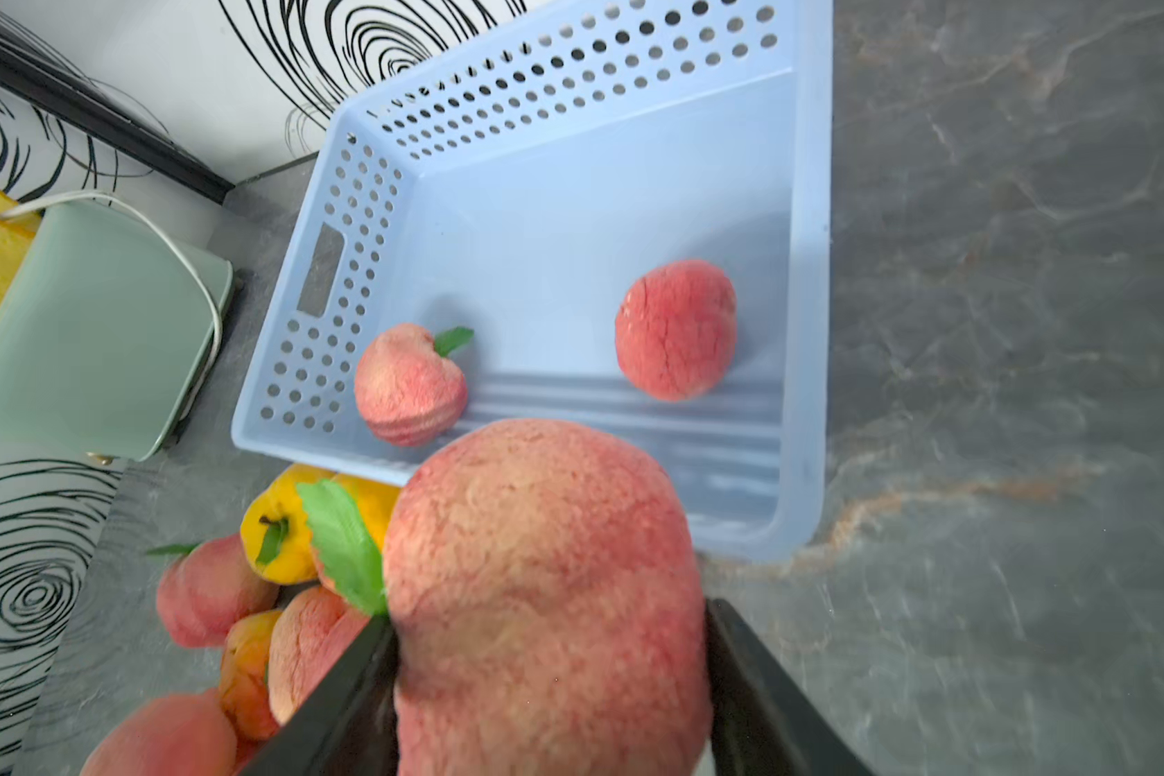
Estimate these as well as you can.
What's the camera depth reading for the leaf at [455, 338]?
The distance between the lens and the leaf at [455, 338] is 31.3 centimeters.

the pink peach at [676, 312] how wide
The pink peach at [676, 312] has a width of 5.0 centimeters.

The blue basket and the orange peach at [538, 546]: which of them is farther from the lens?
Depth comparison of the blue basket and the orange peach at [538, 546]: the farther is the blue basket.

